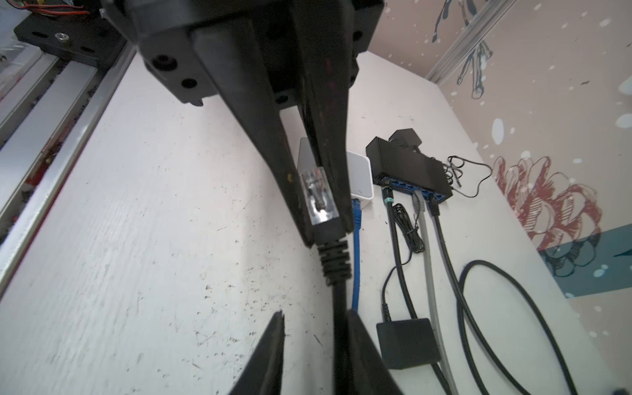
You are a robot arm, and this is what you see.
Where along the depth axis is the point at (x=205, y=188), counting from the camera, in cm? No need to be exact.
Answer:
The camera is 22 centimetres from the point at (x=205, y=188).
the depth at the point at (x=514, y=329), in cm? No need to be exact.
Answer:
Roughly 30 centimetres from the viewpoint.
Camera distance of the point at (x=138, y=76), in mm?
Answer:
Roughly 252 millimetres.
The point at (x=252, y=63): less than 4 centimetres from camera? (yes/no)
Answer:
No
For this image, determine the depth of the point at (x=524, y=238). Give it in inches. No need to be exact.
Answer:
It's about 18 inches away.
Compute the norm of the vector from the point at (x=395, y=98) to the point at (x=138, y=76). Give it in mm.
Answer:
Approximately 484 millimetres.
